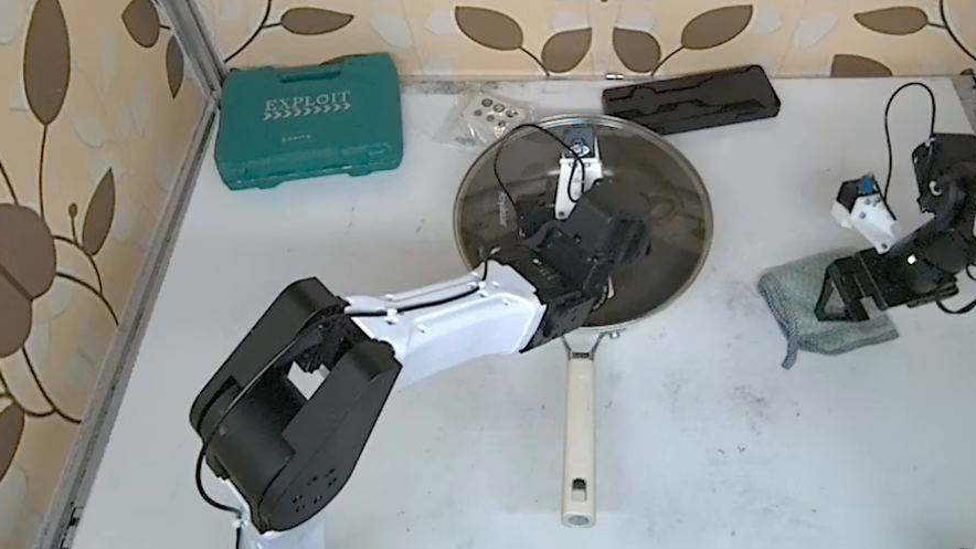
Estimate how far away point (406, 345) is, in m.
0.519
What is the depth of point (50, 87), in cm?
89.4
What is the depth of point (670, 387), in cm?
92.3
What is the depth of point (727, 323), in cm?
97.7
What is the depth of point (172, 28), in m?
1.156
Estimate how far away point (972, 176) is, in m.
0.699
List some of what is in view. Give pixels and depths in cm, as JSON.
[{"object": "green tool case", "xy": [342, 112], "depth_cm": 112.5}]
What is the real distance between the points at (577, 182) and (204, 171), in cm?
60.7
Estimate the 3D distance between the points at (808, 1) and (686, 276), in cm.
47.8
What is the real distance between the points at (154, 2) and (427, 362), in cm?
80.9
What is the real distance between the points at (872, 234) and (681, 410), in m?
0.284
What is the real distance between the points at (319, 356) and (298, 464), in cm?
7.7
